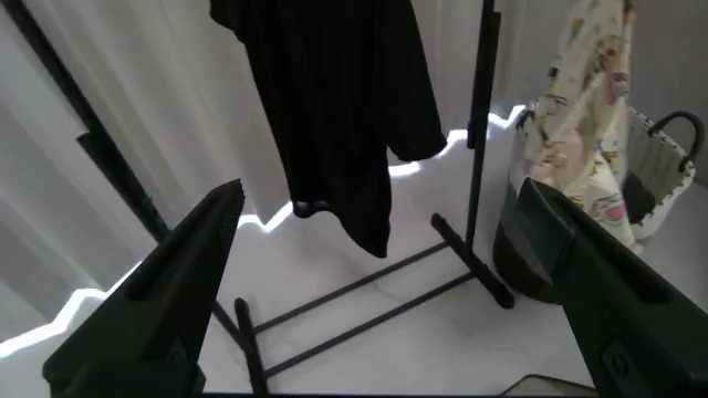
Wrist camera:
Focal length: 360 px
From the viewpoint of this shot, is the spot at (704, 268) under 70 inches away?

Yes

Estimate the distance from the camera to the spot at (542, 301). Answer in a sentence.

Its depth is about 40.4 inches.

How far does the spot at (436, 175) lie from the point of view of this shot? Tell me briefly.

Roughly 55.2 inches.

